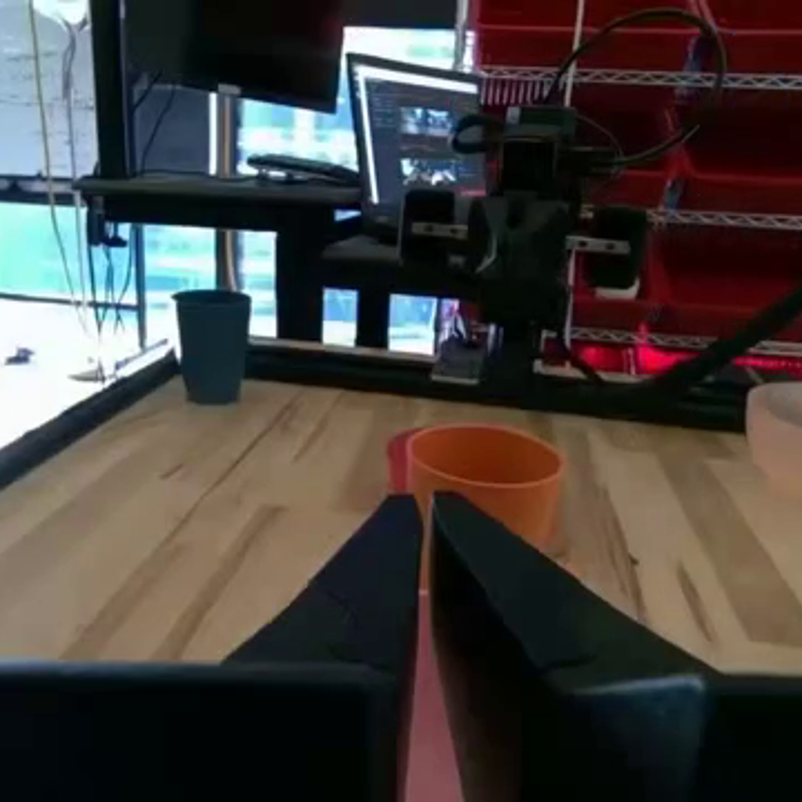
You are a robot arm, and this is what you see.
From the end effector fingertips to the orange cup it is 36.8 centimeters.
